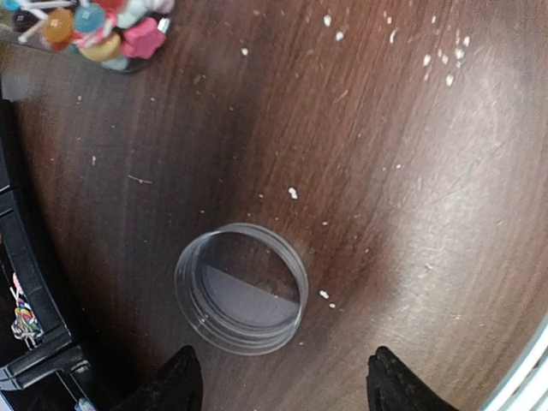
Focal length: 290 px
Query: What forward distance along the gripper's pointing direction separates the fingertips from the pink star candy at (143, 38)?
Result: About 7.7cm, forward only.
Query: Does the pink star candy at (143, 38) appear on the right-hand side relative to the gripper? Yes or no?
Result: No.
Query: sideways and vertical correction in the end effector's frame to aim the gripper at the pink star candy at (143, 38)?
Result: The gripper should go 7.1cm to the left and 11.9cm up.
